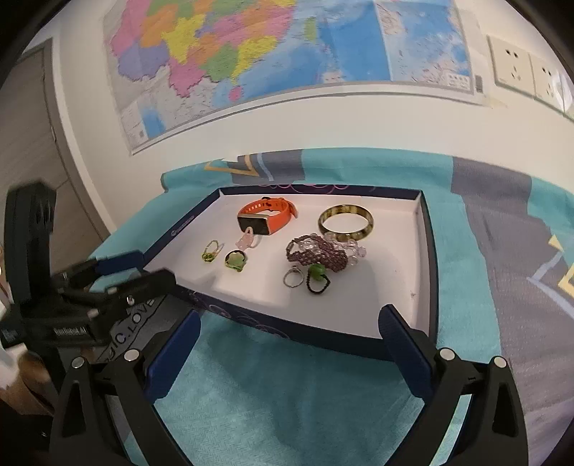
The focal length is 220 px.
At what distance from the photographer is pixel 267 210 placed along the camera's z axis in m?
0.302

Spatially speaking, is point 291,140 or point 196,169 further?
point 196,169

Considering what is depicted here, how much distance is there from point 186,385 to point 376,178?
1.183 ft

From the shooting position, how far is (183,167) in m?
0.509

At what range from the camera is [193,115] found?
400 millimetres

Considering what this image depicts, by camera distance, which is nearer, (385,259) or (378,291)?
(378,291)

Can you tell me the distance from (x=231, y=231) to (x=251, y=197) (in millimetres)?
69

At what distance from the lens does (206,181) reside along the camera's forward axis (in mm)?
478

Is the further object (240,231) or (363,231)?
(240,231)

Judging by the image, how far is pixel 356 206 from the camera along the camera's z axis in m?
0.248

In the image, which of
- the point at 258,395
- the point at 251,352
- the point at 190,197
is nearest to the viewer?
the point at 258,395

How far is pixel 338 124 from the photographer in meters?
0.312

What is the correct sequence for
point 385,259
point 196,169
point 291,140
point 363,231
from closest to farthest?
point 385,259, point 363,231, point 291,140, point 196,169

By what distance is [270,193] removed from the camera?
303mm

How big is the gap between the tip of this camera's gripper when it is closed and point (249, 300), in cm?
6.8

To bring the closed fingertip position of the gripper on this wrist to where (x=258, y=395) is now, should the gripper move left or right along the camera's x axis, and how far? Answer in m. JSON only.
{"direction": "left", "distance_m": 0.021}

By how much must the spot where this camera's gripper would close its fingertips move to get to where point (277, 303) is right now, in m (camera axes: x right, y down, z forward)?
(-0.010, 0.010, 0.050)

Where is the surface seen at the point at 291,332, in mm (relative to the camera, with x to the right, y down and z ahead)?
(3, 56, 137)

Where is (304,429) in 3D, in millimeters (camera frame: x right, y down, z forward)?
(10, 109, 99)

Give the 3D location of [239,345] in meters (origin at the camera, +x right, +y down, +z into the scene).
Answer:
(-0.037, 0.076, 0.156)

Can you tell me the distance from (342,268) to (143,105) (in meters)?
0.662

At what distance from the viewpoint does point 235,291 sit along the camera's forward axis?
0.651ft

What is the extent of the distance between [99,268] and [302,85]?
37.8 cm

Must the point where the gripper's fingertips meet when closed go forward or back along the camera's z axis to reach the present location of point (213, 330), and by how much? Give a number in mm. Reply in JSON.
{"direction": "forward", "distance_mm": 42}

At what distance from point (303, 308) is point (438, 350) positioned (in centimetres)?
11.7

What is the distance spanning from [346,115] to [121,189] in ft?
3.182

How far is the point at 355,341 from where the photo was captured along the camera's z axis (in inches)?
4.55
